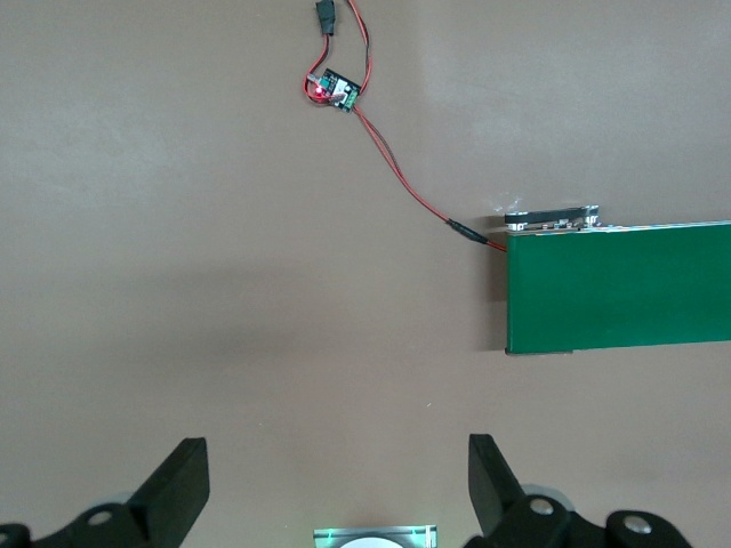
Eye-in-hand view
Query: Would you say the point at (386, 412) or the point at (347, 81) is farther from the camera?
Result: the point at (386, 412)
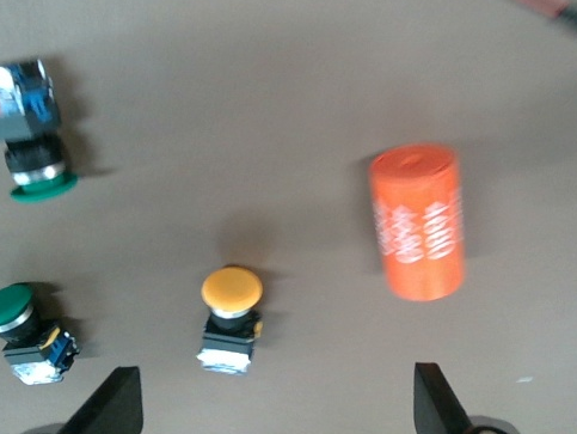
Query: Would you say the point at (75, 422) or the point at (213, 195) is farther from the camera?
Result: the point at (213, 195)
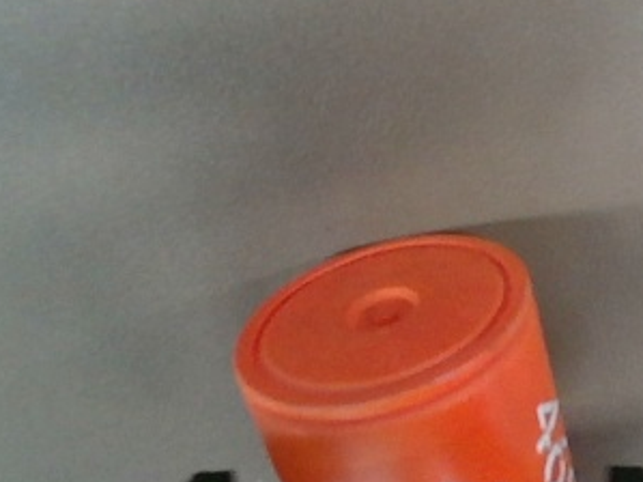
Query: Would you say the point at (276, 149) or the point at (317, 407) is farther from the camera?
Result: the point at (276, 149)
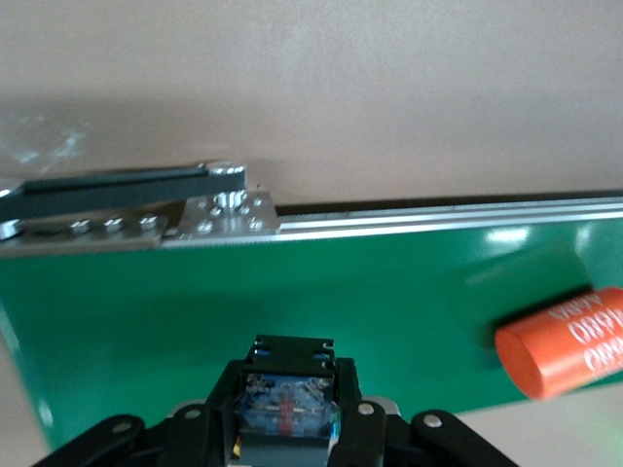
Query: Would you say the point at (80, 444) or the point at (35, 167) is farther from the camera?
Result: the point at (35, 167)
